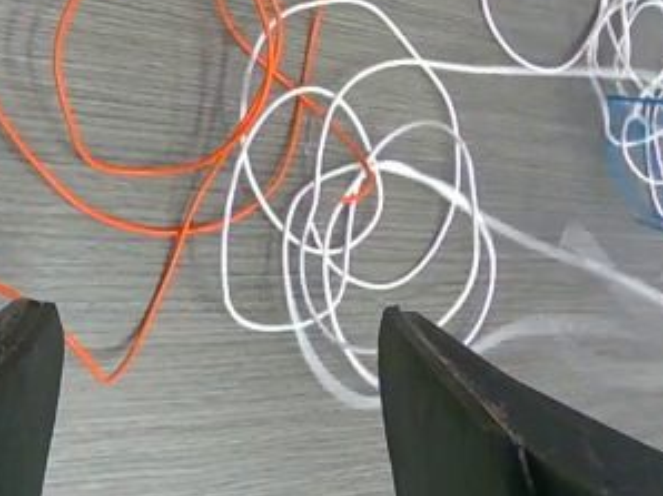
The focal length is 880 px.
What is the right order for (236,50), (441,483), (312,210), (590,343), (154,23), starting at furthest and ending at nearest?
(590,343), (312,210), (236,50), (154,23), (441,483)

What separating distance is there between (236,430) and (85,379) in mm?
63

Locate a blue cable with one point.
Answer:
(655, 116)

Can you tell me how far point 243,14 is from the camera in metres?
0.296

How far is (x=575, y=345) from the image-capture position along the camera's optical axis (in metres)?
0.427

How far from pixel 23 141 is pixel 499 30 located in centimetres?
21.3

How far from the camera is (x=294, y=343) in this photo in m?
0.322

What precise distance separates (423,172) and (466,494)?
265 millimetres

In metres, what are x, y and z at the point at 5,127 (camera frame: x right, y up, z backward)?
(-0.094, 0.035, -0.242)

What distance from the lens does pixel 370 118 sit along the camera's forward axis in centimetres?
33.6

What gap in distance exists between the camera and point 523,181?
393 mm

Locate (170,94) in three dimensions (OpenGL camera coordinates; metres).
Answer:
(-0.053, 0.050, -0.281)

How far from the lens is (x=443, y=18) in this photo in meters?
0.355

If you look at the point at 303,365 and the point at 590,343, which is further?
the point at 590,343

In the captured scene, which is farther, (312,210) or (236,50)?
(312,210)

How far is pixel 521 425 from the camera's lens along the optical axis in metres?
0.093

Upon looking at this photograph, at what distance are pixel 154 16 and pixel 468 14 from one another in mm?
145

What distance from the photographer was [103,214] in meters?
0.267
